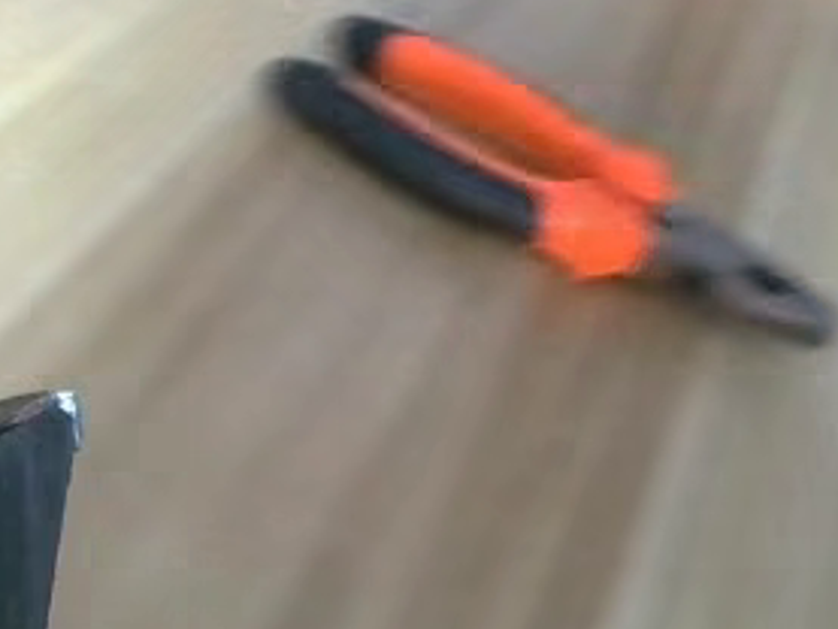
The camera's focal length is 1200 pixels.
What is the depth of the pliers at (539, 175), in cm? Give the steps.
True size ~ 15.3 cm
Endpoints: (336, 66), (829, 332)
Size in pixels = sqrt((829 - 336)**2 + (332 - 66)**2) = 560 px
Distance = focal length * true size / size in pixels = 1200 * 15.3 / 560 = 32.8 cm
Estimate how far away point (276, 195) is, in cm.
30.1
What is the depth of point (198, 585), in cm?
22.7
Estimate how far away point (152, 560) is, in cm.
22.8
